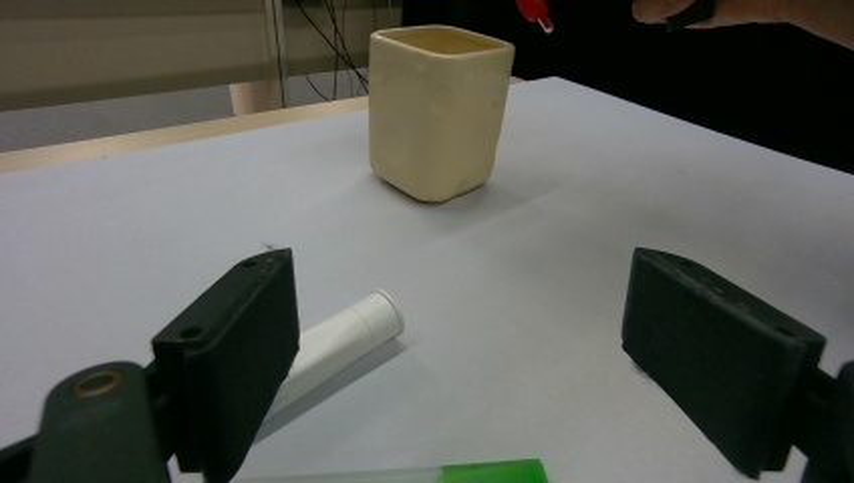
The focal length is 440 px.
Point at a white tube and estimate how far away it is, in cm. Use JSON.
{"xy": [365, 325], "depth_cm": 20.7}
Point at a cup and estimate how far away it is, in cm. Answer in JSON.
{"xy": [440, 65], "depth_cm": 26.9}
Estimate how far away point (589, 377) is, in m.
0.219
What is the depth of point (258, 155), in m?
0.387
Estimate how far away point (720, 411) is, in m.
0.075
